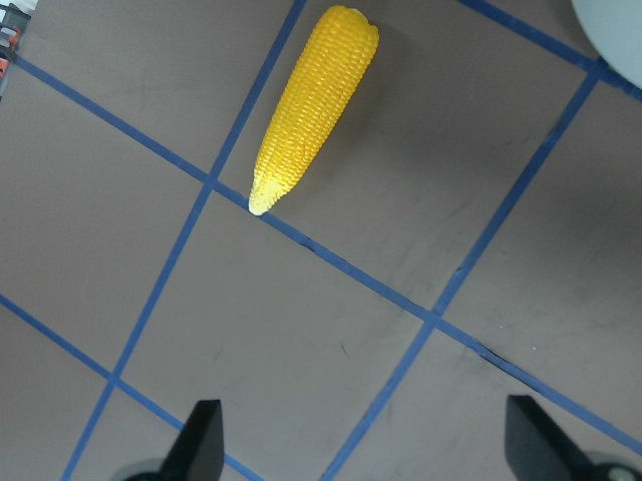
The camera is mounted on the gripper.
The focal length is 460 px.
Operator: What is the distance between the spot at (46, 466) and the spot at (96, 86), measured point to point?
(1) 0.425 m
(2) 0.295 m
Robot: (1) 0.425 m
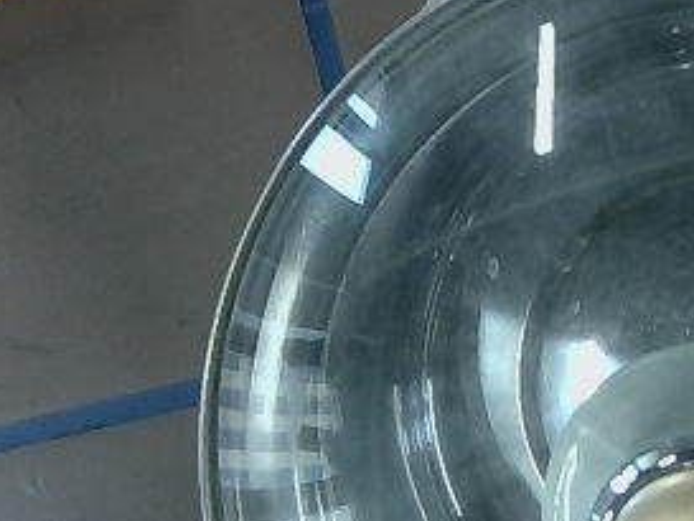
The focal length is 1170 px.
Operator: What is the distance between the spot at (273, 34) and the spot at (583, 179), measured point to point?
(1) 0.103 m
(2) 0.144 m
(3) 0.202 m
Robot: (2) 0.144 m
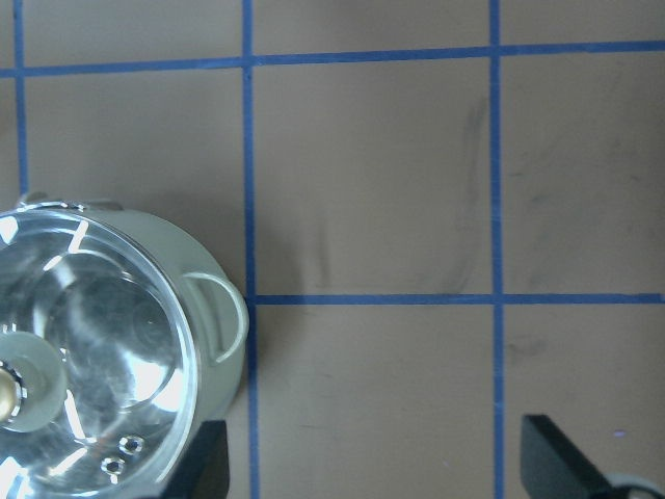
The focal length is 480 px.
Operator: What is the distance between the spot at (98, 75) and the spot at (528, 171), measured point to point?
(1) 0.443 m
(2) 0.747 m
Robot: (1) 0.443 m
